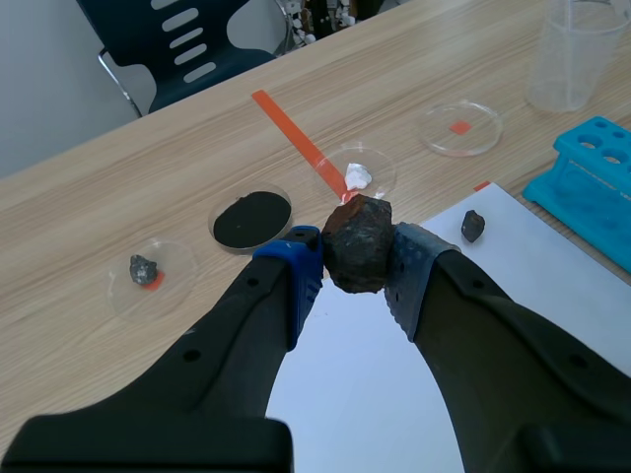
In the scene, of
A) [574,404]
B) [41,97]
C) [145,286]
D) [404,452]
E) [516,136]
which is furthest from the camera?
[41,97]

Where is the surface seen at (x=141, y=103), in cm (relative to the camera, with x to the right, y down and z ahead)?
(-52.9, -41.7, 114.7)

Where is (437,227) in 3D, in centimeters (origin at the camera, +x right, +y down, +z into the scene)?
(11.3, -1.6, 37.0)

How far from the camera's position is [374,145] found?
0.449 metres

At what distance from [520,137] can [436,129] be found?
0.296 ft

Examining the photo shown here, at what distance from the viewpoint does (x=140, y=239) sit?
0.414 metres

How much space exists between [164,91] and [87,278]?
903mm

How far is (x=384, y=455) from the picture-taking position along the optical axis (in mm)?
264

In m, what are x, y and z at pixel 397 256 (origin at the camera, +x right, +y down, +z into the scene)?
(0.027, 0.005, 0.135)

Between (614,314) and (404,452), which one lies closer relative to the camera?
(404,452)

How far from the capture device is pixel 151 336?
34.3cm

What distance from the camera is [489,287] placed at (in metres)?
0.099

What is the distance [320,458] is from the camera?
26.8 centimetres

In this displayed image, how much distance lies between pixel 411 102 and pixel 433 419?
0.369 metres

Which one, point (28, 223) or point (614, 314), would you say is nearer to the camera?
point (614, 314)

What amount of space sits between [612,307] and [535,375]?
0.968 feet

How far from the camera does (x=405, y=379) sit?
0.957 ft

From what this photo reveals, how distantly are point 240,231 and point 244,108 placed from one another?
21.7cm

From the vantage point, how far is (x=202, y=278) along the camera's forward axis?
1.224 ft

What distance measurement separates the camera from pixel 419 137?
446 mm

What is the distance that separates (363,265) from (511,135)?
37.2 cm

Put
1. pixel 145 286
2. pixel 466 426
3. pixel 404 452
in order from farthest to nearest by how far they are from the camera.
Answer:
pixel 145 286 → pixel 404 452 → pixel 466 426

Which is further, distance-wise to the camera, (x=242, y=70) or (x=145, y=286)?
(x=242, y=70)
